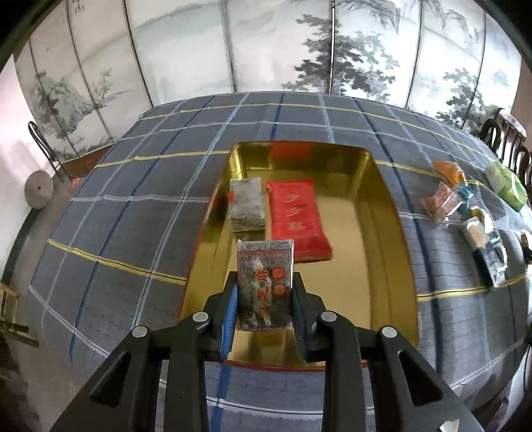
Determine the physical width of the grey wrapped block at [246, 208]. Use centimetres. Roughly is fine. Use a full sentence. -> For the grey wrapped block at [246, 208], the width is 4 cm.
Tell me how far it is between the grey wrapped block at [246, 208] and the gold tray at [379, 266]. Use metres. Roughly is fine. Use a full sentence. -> The 3D distance between the grey wrapped block at [246, 208] and the gold tray at [379, 266] comes to 0.15 m.
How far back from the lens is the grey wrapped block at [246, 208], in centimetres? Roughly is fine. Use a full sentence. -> In camera coordinates, the grey wrapped block at [246, 208] has a depth of 20 cm.
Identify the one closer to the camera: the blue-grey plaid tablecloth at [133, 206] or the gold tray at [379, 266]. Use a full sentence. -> Weighing the blue-grey plaid tablecloth at [133, 206] against the gold tray at [379, 266] for camera distance, the nearer is the gold tray.
